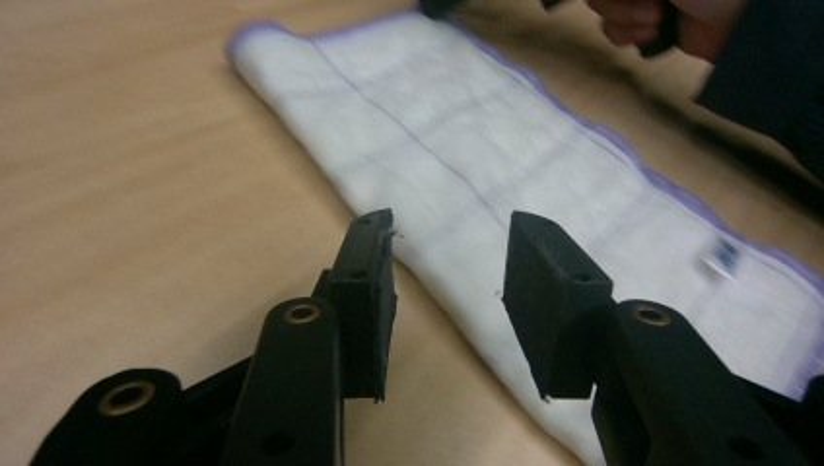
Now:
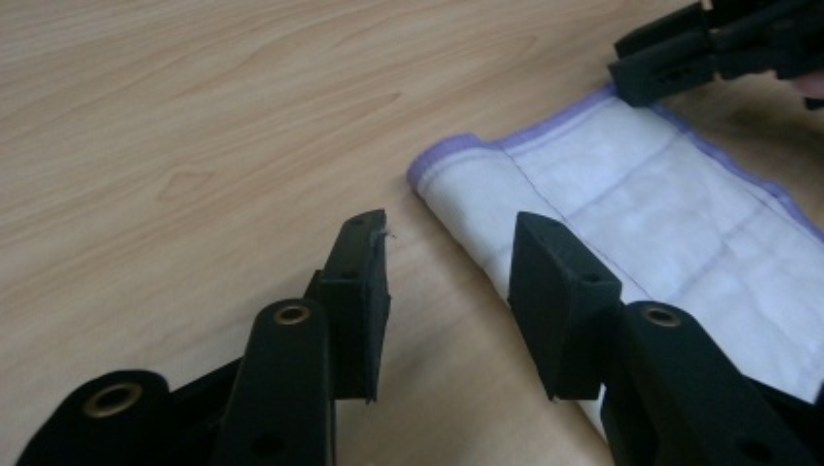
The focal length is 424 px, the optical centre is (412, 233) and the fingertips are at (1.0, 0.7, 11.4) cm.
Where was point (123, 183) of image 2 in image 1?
out of view
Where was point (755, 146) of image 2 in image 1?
[527, 51]
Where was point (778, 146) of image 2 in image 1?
[546, 52]
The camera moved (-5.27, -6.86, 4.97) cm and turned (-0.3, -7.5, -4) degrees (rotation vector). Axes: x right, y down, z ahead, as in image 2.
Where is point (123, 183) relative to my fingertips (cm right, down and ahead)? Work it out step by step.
Match in image 1: out of view, so can't triangulate
Depth by eye ~ 15.8 cm
Right of the camera = (x - centre x) * depth / focal length = (123 - 412) * 15.8 / 424 = -10.8 cm
Down from the camera = (y - centre y) * depth / focal length = (183 - 233) * 15.8 / 424 = -1.9 cm
From the fingertips = (right, down, depth) - fingertips = (-10.8, -1.9, 15.8) - (1.0, 0.7, 11.4) = (-11.8, -2.6, 4.4) cm
Between the fingers? no
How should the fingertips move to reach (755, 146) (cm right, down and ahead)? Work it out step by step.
Match in image 1: (527, 51)
Lens distortion: small
With the camera's turn undone = (527, 51) rotated by (0.3, 7.5, 4) degrees = (603, 50)
Disparity in x = 603 - 755 = -152 px
Pixels from centre = 603 - 412 = 191 px
Depth = (focal length * move right - pixels from centre * move ahead) / disparity = (424 * (-5.27) - 191 * 4.97) / (-152) = (-2234.48 - 949.27) / (-152) = -3183.75 / (-152) = 20.9 cm
Right of the camera ~ 17.1 cm
Down from the camera ~ -4.4 cm
From the fingertips = (right, down, depth) - fingertips = (17.1, -4.4, 20.9) - (1.0, 0.7, 11.4) = (16.1, -5.1, 9.5) cm
Between the fingers? no
